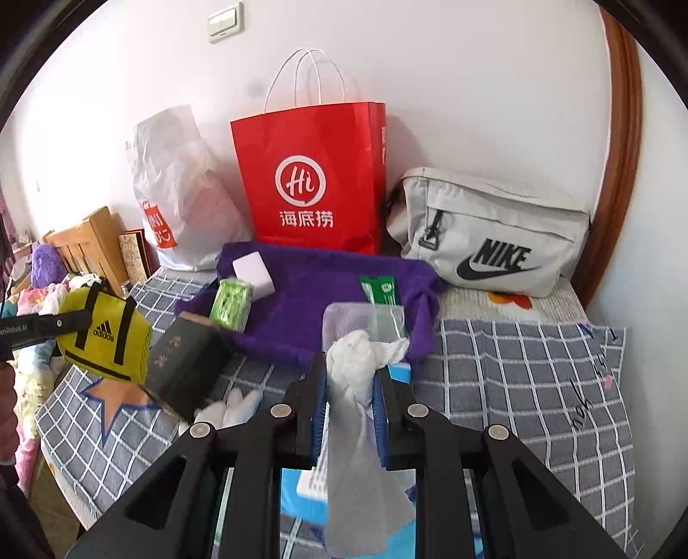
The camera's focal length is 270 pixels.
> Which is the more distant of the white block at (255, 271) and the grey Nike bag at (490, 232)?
the white block
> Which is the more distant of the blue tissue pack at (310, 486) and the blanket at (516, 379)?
the blanket
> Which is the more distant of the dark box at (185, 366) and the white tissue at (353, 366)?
the dark box
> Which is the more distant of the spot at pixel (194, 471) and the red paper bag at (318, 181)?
the red paper bag at (318, 181)
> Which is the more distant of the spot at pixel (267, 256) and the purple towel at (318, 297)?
the spot at pixel (267, 256)
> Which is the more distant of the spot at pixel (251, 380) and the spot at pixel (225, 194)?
the spot at pixel (225, 194)
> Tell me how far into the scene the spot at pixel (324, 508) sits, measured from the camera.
14.4 centimetres
